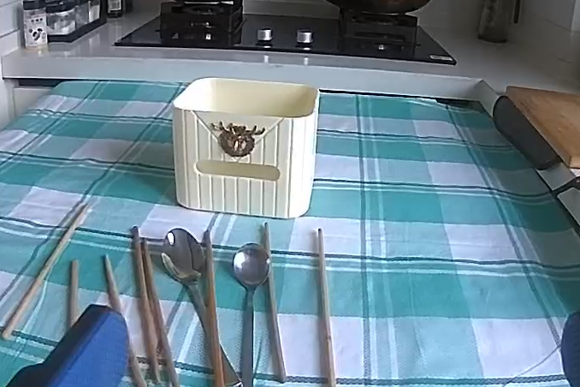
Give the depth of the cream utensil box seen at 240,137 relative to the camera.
Its depth is about 57.1 centimetres.

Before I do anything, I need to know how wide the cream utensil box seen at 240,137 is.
About 16.0 centimetres.

